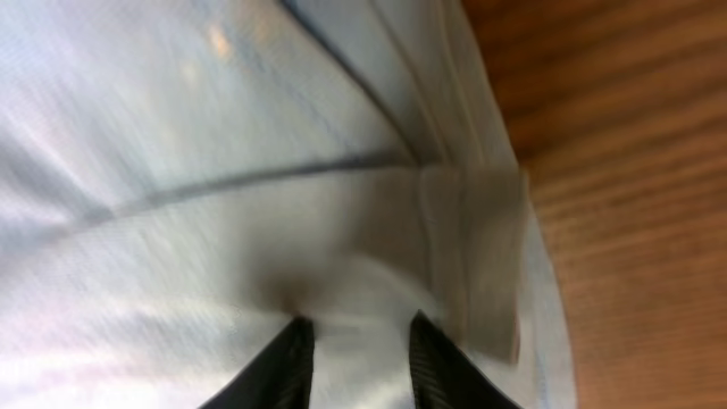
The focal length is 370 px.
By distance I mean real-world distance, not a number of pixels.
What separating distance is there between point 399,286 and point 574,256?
0.040 metres

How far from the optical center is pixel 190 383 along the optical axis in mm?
106

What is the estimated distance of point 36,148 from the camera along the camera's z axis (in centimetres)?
7.7

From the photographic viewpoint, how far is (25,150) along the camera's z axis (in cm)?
7.7

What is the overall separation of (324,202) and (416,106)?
0.027 m

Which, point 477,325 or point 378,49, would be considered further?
point 477,325

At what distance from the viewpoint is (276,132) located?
7.1 cm

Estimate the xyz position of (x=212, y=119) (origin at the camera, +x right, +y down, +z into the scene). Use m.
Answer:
(-0.028, -0.016, 0.071)

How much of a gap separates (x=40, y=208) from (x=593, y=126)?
0.391ft

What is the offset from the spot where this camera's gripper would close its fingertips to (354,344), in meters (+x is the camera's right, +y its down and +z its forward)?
(-0.001, 0.002, 0.001)

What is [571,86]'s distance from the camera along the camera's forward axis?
0.065 metres

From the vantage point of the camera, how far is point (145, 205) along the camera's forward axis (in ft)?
0.264

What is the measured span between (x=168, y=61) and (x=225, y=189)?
0.026m

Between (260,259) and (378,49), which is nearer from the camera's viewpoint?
(378,49)

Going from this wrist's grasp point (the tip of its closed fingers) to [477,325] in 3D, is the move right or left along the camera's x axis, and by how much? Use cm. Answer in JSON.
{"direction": "right", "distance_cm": 2.9}

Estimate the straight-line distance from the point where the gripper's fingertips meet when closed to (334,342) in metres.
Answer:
0.007

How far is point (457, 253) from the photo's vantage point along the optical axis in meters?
0.081

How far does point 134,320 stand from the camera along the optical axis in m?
0.096

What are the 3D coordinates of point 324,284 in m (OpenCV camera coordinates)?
(-0.008, 0.019, 0.086)

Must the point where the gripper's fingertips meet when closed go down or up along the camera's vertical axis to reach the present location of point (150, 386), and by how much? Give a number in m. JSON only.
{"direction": "down", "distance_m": 0.019}

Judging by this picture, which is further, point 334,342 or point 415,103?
point 334,342

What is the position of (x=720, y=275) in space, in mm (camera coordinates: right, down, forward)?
(80, 16, 81)

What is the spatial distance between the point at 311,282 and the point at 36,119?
66 millimetres

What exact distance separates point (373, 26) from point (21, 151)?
0.078m

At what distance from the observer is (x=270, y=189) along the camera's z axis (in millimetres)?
76
